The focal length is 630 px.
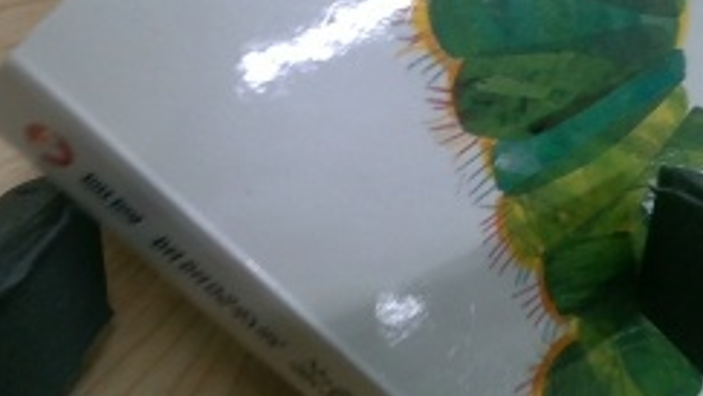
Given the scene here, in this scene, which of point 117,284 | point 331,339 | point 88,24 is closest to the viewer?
point 88,24

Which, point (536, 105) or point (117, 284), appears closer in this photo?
point (536, 105)

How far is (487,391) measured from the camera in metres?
0.098

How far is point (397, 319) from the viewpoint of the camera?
0.294 feet

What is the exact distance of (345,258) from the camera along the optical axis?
8.6cm

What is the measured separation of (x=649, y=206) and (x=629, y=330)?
0.063 feet

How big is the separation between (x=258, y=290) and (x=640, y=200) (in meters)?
0.058

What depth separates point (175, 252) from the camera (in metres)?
0.082

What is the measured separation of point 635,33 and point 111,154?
0.083m

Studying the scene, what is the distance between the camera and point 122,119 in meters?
0.066

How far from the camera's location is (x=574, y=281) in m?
0.096

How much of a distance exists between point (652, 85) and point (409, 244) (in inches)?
2.15

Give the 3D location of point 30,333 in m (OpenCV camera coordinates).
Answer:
(-0.035, 0.015, 0.067)

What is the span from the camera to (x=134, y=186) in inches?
2.80

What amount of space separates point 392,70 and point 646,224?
4.8 cm

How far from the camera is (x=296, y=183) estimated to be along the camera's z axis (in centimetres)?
8.2

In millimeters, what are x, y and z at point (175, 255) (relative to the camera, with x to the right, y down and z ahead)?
(-23, 8, 82)

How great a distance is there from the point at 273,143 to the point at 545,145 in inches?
1.48

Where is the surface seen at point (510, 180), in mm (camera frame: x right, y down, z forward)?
(21, -2, 87)

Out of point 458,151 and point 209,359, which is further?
point 209,359

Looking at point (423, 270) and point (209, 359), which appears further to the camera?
point (209, 359)

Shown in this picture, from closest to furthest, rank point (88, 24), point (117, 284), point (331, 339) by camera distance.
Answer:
1. point (88, 24)
2. point (331, 339)
3. point (117, 284)

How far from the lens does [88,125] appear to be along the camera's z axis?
65 millimetres
